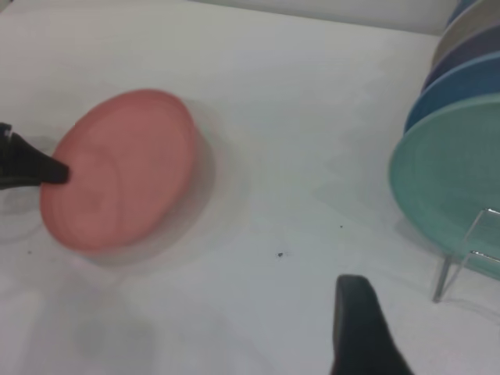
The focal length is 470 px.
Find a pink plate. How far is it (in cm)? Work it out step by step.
Pixel: (127, 152)
Edges: (58, 240), (179, 100)
Span in the image = √((179 − 58)² + (240 − 100)²) = 185 px
True span ≈ 21.4 cm
Depth = focal length × true span / span in the image = 470 × 21.4 / 185 = 54.4 cm
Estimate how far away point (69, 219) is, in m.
0.54
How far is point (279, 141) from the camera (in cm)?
55.1
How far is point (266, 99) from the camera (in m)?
0.59
